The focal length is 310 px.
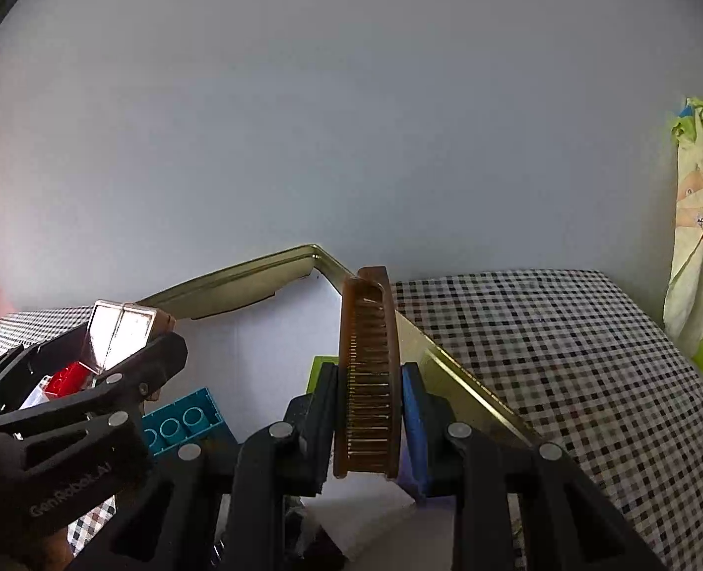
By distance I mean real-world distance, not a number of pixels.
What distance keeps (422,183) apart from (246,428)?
253 millimetres

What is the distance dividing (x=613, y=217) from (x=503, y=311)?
222 millimetres

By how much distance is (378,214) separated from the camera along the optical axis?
292mm

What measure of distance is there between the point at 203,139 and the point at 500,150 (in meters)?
0.286

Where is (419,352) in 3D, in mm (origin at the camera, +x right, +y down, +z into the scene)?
(41, 41, 181)

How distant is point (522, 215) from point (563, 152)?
0.089 m

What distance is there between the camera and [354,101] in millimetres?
231

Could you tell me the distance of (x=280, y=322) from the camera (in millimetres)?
261

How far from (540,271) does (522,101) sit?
20.1cm

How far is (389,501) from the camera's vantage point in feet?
0.351

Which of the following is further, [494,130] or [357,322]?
[494,130]

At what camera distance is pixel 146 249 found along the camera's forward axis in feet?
0.980

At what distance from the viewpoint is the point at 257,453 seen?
66 millimetres

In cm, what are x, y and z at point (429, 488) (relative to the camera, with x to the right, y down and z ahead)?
(1.9, 4.9, 6.1)

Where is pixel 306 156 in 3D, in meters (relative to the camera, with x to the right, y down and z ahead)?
(-0.041, -0.117, 0.257)

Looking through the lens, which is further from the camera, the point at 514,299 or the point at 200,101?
the point at 514,299

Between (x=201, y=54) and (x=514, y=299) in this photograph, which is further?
(x=514, y=299)

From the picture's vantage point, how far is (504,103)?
0.226 meters

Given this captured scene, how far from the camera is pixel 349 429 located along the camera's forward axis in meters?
0.093

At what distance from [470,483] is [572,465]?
3.0cm

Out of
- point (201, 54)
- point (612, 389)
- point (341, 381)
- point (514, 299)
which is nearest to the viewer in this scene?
point (341, 381)

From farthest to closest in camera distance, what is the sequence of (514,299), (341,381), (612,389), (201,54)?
1. (514,299)
2. (201,54)
3. (612,389)
4. (341,381)

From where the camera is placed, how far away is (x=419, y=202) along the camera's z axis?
0.285 metres
